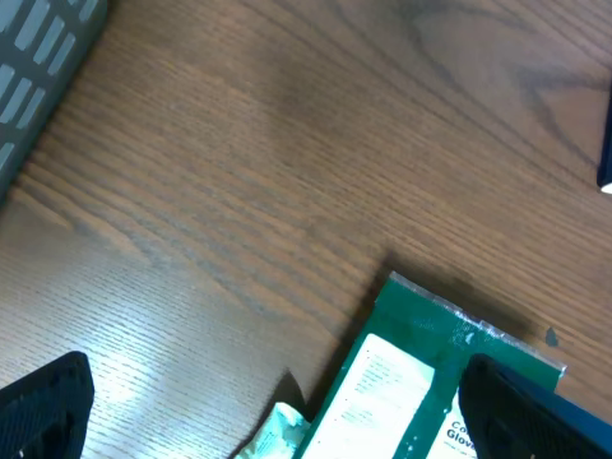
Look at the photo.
- Before grasping the green package, what lateral and vertical alignment move is needed?
- Right by 3.0 inches, down by 6.4 inches
- Estimate how far from the lens the green package is.
- 10.9 inches
